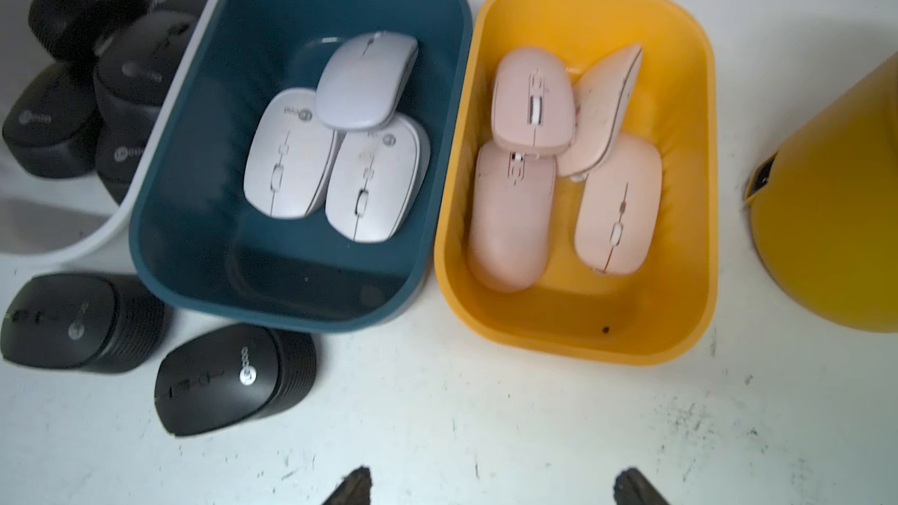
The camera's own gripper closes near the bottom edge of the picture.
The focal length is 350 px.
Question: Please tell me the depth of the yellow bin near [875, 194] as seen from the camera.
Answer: 189 millimetres.

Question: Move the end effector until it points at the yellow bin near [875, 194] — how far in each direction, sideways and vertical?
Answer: 203 millimetres to the right; 44 millimetres up.

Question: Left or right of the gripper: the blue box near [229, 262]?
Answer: Left.

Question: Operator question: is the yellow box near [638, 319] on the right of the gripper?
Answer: Yes.

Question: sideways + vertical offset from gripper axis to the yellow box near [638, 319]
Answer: 103 millimetres to the right; 47 millimetres down.

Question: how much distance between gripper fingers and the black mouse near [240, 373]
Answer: 192 millimetres.

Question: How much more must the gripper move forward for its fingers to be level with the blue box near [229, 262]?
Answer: 164 millimetres.

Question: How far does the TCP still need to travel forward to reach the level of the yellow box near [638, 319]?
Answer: 157 millimetres.

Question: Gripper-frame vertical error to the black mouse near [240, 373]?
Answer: 50 millimetres down.

